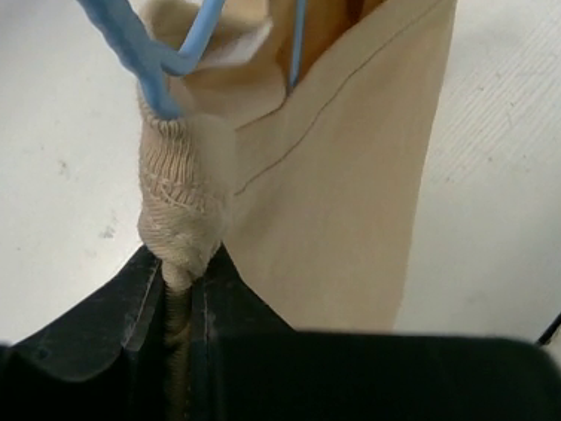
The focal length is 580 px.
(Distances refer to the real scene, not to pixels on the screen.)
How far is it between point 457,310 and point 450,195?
0.09 metres

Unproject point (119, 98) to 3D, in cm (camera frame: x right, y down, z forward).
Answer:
(-16.1, -11.2, 56.5)

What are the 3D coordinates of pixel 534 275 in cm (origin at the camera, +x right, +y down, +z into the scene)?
(18.8, 4.8, 46.4)

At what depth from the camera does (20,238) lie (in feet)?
1.84

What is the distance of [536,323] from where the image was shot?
45.8cm

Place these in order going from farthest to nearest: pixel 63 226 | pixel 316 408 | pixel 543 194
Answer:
pixel 63 226, pixel 543 194, pixel 316 408

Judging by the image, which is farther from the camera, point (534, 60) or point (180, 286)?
point (534, 60)

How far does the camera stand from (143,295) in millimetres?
98

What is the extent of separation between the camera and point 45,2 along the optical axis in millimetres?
607

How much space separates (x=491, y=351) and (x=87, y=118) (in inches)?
22.82

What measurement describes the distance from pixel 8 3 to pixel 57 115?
0.537 feet

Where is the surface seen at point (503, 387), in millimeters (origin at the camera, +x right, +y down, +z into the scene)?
(13, 10, 36)

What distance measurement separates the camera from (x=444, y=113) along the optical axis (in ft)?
1.63

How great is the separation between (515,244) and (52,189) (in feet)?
1.38

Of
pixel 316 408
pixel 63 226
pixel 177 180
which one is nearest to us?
pixel 316 408

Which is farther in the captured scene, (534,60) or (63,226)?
(63,226)

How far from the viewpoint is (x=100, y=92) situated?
571mm

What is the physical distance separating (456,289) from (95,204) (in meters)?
0.33

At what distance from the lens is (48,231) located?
55.6 centimetres

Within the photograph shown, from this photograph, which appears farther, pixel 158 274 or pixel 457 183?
pixel 457 183

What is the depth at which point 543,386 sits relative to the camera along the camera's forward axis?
3.6 centimetres

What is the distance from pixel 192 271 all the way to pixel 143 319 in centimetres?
2.6

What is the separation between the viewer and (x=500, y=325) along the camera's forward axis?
463 millimetres
